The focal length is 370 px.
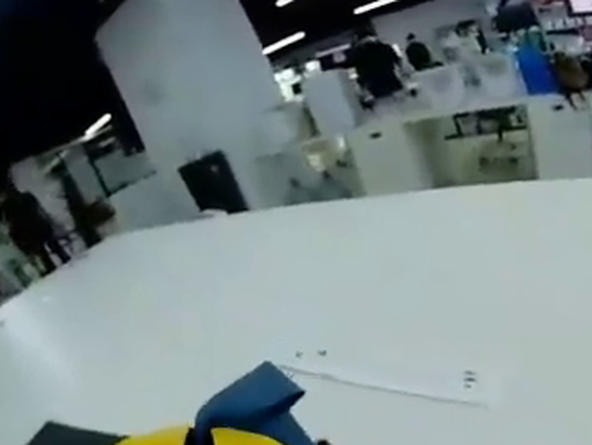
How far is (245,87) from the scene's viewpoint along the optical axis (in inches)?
122.00

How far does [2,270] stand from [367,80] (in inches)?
218.35

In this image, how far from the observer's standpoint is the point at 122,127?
3442 millimetres

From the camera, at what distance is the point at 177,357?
547 millimetres

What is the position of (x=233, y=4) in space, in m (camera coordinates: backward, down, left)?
(-3.182, -2.189, 0.473)

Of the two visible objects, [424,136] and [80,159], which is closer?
[424,136]

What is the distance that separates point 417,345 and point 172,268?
0.755m

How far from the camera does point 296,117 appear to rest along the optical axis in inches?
101.82

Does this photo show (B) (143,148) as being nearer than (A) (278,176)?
No

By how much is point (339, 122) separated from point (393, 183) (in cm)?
52.0

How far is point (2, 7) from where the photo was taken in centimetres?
198.6

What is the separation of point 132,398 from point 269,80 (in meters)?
3.298

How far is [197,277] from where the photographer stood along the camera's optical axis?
0.863m

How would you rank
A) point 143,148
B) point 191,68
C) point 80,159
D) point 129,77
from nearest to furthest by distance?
point 191,68 → point 129,77 → point 143,148 → point 80,159

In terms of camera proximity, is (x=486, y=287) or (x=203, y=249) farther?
(x=203, y=249)

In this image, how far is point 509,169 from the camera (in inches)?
112.66

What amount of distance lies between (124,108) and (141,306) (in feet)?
10.434

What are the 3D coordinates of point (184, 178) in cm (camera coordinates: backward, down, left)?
(-274.5, -35.4, 84.7)

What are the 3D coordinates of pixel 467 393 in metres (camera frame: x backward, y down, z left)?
(-0.322, 0.163, -0.189)

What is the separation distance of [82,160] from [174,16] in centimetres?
295.3

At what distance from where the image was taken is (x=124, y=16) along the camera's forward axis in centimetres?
274.7

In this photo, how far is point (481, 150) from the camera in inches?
134.55

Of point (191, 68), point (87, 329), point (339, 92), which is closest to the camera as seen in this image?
point (87, 329)
